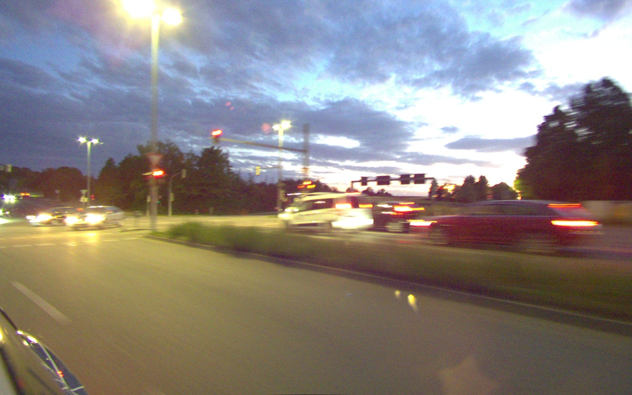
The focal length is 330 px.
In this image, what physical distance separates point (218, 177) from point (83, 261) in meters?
55.6

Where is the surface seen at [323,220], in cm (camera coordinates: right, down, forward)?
(53, 102, 1444)

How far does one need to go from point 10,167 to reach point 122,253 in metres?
48.1

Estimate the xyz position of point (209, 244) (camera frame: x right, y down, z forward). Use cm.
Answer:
(-327, 150, 1051)

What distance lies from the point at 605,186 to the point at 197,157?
58019 millimetres

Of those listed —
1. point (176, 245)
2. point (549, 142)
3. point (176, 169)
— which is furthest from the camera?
point (176, 169)

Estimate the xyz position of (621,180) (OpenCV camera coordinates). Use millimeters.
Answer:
(26371, -1287, 27865)

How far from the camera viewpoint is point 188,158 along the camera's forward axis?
6306 cm

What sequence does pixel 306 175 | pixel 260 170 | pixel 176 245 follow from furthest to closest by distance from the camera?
pixel 260 170 > pixel 306 175 > pixel 176 245

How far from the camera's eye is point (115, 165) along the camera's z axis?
6540cm

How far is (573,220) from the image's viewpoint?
26.8 ft

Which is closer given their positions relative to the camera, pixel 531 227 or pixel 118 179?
pixel 531 227

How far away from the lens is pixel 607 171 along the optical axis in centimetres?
2580

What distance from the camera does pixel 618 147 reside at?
2535 cm

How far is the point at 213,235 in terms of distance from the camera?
10380 mm

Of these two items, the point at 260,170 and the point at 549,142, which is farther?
the point at 260,170

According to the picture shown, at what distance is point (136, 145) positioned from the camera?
63.9m

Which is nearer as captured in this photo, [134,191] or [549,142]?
[549,142]

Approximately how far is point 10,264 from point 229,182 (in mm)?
55307

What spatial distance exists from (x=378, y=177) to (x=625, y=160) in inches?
2131

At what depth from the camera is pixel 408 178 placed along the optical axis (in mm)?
72703

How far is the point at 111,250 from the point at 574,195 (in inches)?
1402

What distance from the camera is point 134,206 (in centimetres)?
6967
